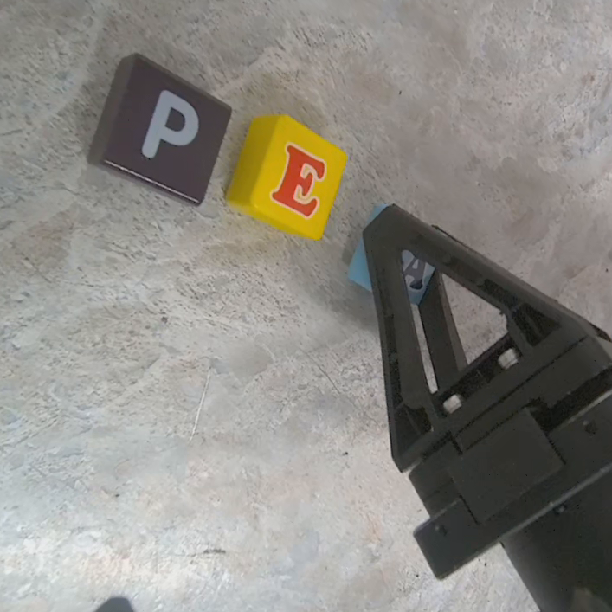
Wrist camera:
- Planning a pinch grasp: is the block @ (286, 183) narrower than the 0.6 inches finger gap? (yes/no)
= No.
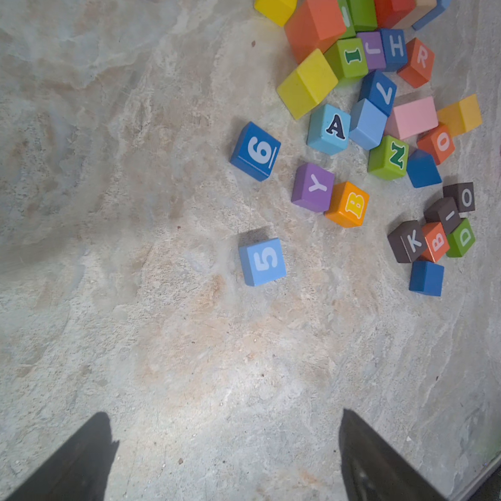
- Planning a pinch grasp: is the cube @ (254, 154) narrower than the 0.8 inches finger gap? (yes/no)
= No.
